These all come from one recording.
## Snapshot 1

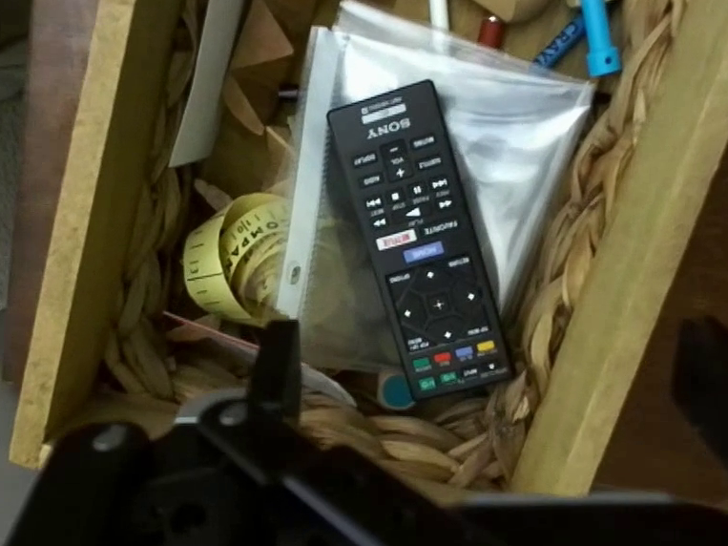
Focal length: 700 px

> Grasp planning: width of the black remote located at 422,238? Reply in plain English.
About 4.3 cm across.
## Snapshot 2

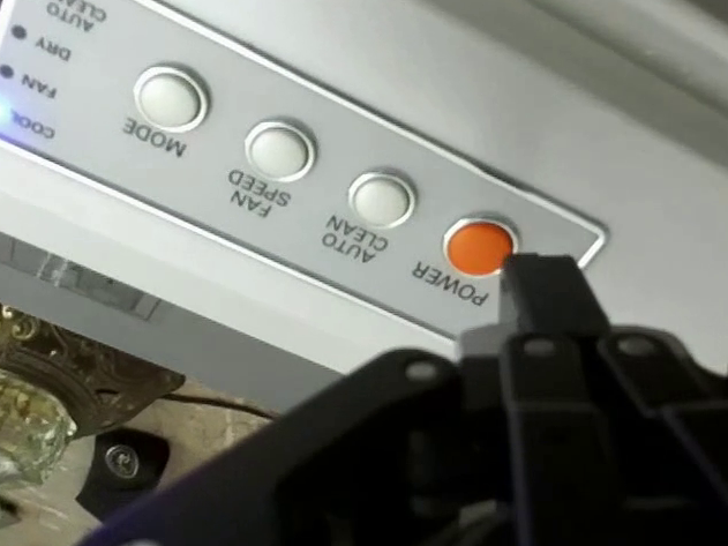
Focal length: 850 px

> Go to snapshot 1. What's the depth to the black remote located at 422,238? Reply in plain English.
It's 28.3 cm away.
